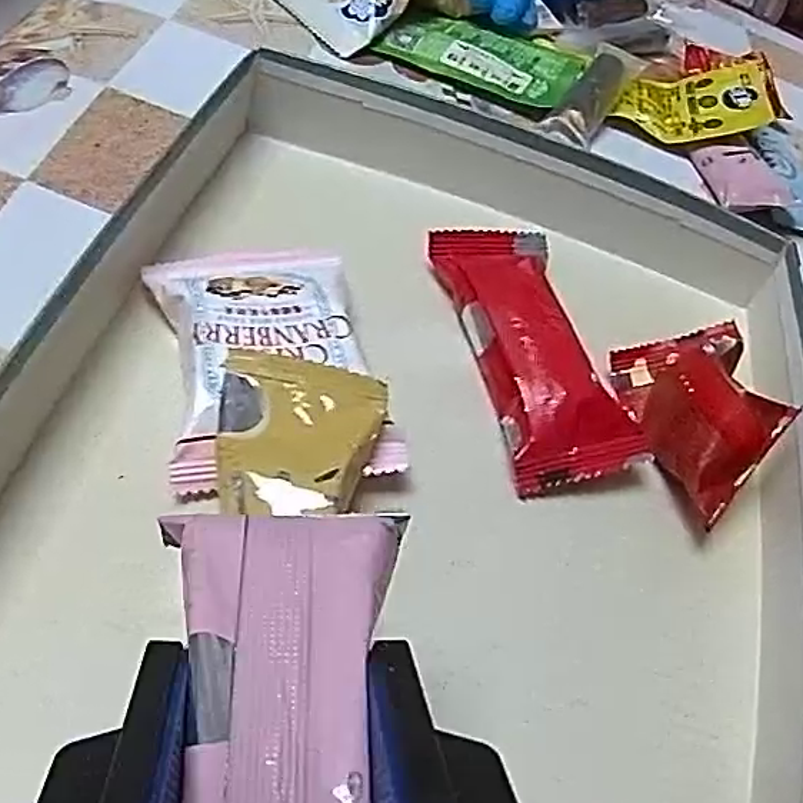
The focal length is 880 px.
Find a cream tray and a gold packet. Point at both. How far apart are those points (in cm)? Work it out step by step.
Cream tray: at (653, 619), depth ≈ 20.9 cm
Gold packet: at (303, 440), depth ≈ 20.0 cm
Gap across the image ≈ 10.2 cm
Depth gap = 20.9 − 20.0 = 0.9 cm
Total distance = √(gap across the image² + depth gap²) = √(10.2² + 0.9²) = 10.2 cm
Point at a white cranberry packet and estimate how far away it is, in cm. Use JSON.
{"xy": [260, 319], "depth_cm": 22.3}
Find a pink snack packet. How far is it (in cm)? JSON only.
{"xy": [289, 790], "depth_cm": 10.0}
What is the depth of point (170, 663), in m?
0.11
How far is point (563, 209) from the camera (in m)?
0.29
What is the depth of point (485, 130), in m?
0.28
